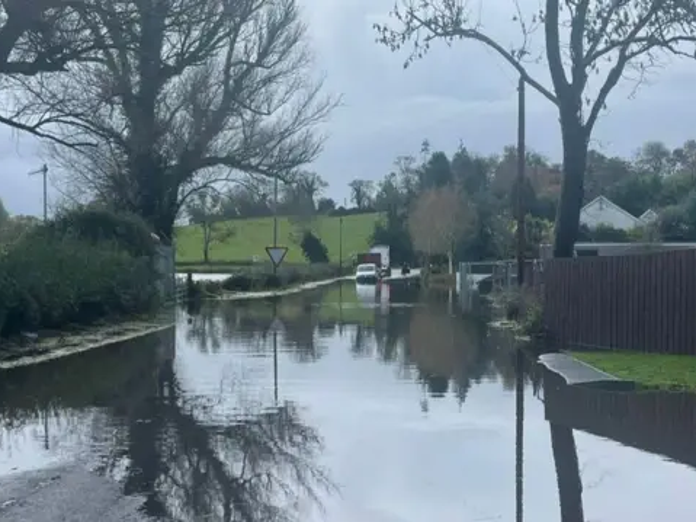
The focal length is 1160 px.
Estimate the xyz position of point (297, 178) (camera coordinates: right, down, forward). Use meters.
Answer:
(-2.13, -3.47, 48.63)

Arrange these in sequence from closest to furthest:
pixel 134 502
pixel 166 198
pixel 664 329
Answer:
pixel 134 502
pixel 664 329
pixel 166 198

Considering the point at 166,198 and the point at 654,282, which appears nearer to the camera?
the point at 654,282

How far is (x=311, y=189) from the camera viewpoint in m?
53.5

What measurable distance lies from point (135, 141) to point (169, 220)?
20.6m

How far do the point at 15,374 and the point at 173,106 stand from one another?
22.6 metres

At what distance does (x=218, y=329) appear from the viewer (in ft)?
112

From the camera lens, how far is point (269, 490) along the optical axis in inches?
406

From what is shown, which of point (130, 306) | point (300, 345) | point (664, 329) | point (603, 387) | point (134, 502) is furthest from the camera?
point (130, 306)

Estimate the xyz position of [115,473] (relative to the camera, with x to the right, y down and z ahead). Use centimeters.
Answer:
(-221, 202, 1108)

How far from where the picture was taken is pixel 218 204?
5770 cm

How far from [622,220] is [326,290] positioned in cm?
1962

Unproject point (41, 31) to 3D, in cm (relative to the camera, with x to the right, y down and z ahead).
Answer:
(-387, -290, 1471)

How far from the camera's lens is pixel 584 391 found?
17.0 m

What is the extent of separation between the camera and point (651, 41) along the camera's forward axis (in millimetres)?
27604

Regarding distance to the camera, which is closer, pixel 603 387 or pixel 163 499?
pixel 163 499

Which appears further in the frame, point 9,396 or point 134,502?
point 9,396

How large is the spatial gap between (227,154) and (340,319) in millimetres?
10564

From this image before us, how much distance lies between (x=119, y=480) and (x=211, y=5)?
31.4ft

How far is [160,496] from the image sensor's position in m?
10.0

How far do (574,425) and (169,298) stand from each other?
3638 centimetres

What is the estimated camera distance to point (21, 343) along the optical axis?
25.0 m

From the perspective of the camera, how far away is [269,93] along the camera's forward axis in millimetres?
46085
